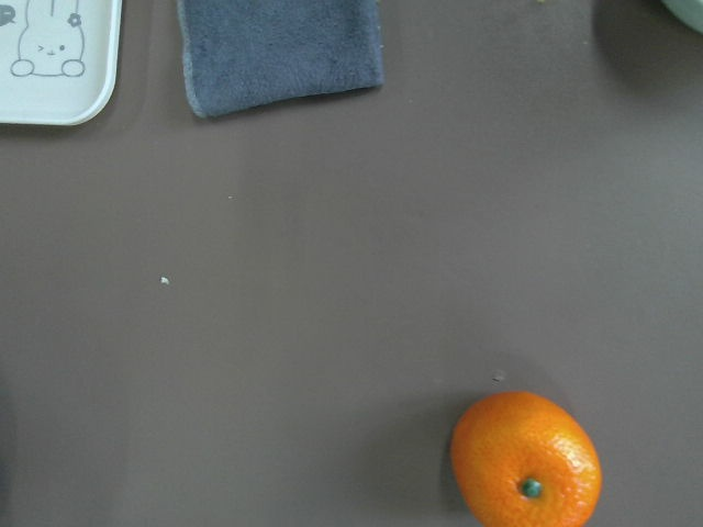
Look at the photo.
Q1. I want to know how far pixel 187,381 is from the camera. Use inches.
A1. 13.2 inches

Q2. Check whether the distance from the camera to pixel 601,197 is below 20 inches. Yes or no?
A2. Yes

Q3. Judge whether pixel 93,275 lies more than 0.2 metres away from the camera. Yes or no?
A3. Yes

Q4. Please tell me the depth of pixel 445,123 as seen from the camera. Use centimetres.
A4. 30.3 centimetres

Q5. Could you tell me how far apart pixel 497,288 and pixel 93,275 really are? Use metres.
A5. 0.267 metres

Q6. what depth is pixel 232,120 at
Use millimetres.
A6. 329 millimetres

